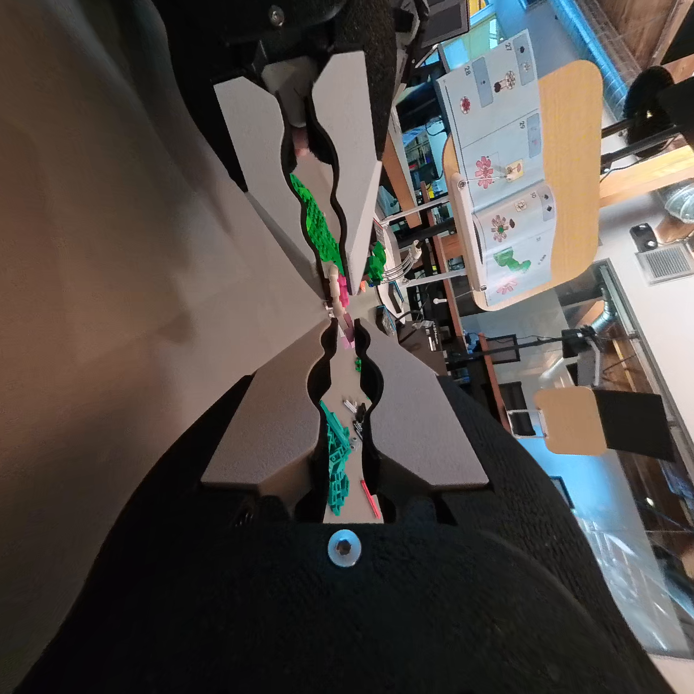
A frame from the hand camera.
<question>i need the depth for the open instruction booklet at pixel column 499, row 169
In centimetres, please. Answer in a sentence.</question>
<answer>The distance from the camera to the open instruction booklet at pixel column 499, row 169 is 45.9 centimetres.</answer>
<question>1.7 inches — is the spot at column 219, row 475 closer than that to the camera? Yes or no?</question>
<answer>no</answer>
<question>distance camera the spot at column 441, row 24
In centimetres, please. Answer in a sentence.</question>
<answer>The depth of the spot at column 441, row 24 is 121.0 centimetres.</answer>
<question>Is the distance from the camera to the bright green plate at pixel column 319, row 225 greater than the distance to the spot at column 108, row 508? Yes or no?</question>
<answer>yes</answer>
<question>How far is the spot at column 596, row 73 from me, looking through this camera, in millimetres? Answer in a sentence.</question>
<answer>The camera is separated from the spot at column 596, row 73 by 407 millimetres.</answer>
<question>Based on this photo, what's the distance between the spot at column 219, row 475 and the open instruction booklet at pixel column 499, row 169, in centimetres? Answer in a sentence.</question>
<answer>As the crow flies, the spot at column 219, row 475 to the open instruction booklet at pixel column 499, row 169 is 56.8 centimetres.</answer>
